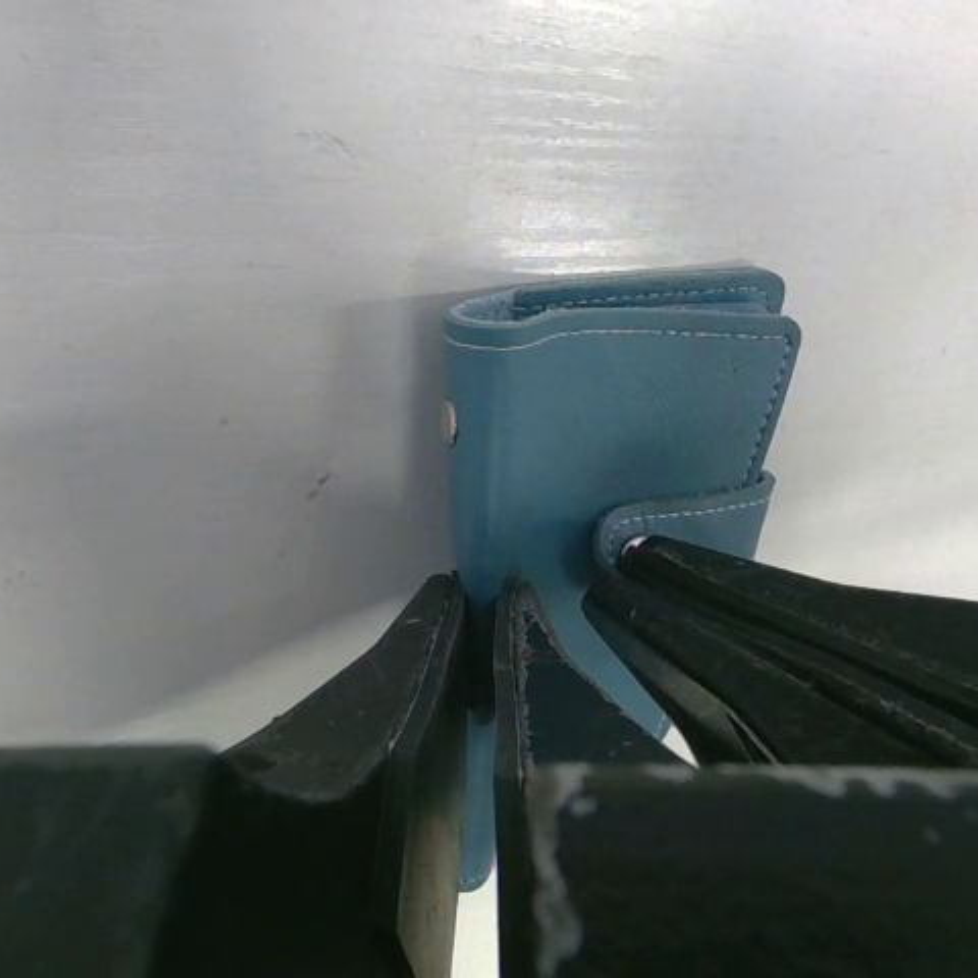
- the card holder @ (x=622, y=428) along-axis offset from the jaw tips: 0.02 meters
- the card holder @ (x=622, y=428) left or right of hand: Right
